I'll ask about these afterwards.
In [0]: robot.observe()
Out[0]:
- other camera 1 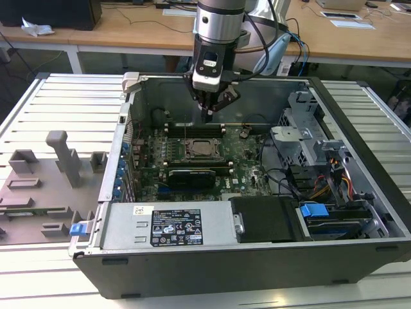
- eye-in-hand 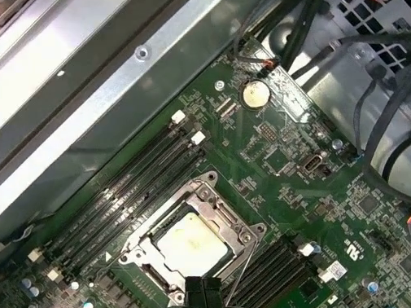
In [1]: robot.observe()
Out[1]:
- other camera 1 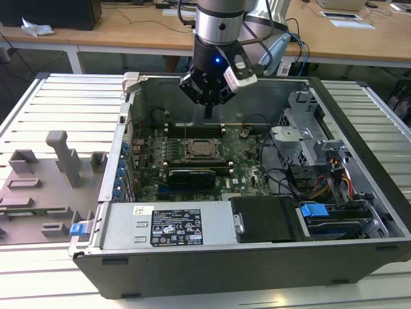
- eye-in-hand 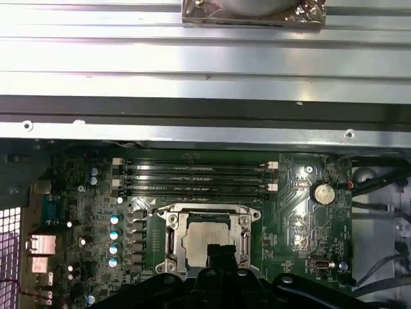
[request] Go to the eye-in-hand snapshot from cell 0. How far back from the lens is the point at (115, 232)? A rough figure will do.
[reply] It's roughly 0.24 m from the lens.
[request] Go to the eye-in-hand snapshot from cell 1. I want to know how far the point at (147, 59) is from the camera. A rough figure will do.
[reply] The camera is 0.29 m from the point at (147, 59).
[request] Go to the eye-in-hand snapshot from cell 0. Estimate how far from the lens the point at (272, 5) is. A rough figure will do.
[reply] About 0.26 m.
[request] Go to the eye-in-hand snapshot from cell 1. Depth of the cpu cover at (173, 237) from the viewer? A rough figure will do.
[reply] Approximately 0.25 m.
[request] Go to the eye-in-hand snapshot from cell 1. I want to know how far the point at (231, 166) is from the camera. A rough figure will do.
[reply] The point at (231, 166) sits about 0.25 m away.
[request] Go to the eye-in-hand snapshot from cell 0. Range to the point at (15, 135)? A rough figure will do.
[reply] 0.10 m or so.
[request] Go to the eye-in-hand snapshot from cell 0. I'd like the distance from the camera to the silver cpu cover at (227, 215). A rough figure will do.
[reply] I'd estimate 0.25 m.
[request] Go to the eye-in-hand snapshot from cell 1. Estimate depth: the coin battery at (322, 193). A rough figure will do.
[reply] Close to 0.25 m.
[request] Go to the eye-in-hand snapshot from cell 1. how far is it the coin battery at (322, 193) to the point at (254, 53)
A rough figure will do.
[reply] Approximately 0.17 m.
